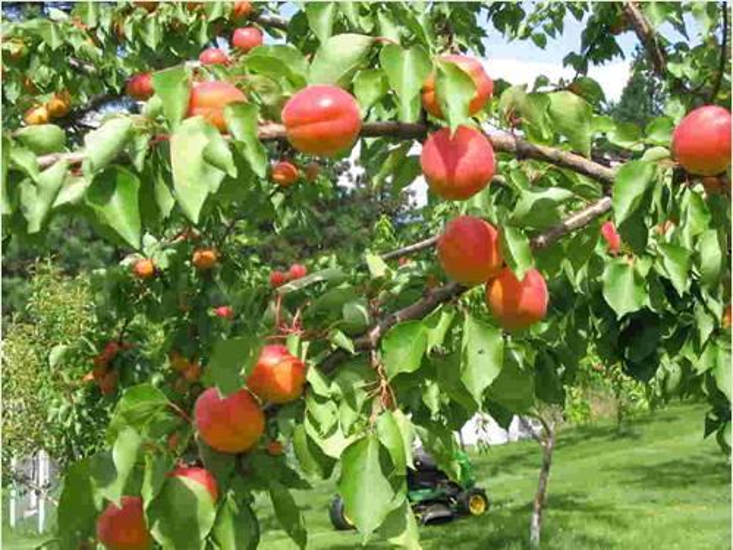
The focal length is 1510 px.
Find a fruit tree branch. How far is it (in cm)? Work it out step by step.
Location: (421, 131)
Edge pixels: (38, 157), (610, 170)
Size in pixels = √((610 − 38)² + (170 − 157)²) = 572 px
Physical size ≈ 39.5 cm
Distance = focal length × physical size ÷ size in pixels = 1510 × 39.5 ÷ 572 = 104.3 cm
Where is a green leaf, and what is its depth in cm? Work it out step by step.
Location: (365, 484)
Edge pixels: (362, 437), (368, 534)
Size in pixels = √((368 − 362)² + (534 − 437)²) = 97 px
Physical size ≈ 6.3 cm
Distance = focal length × physical size ÷ size in pixels = 1510 × 6.3 ÷ 97 = 98.1 cm
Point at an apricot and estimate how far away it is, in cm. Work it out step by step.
Location: (321, 121)
Edge pixels: (282, 116), (361, 123)
Size in pixels = √((361 − 282)² + (123 − 116)²) = 79 px
Physical size ≈ 5.0 cm
Distance = focal length × physical size ÷ size in pixels = 1510 × 5.0 ÷ 79 = 95.6 cm
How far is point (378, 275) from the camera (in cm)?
113.7
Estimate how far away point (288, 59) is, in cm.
99.6
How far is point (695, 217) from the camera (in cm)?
106.3
